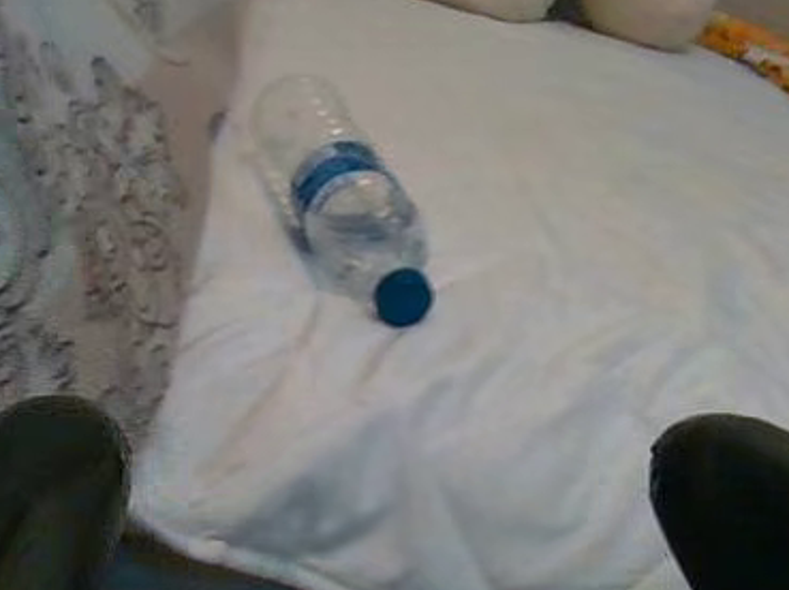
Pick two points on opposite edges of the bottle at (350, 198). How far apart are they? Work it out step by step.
Real size ≈ 5.9 cm
Endpoints: (302, 230), (390, 172)
Size in pixels = √((390 − 302)² + (230 − 172)²) = 105 px
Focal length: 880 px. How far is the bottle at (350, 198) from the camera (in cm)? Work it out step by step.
Depth = focal length × real size / size in pixels = 880 × 5.9 / 105 = 49.4 cm
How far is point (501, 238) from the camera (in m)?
0.561
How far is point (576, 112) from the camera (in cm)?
86.6
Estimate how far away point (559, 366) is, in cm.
45.0
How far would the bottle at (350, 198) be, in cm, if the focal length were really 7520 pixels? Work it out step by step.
Depth = focal length × real size / size in pixels = 7520 × 5.9 / 105 = 422.6 cm
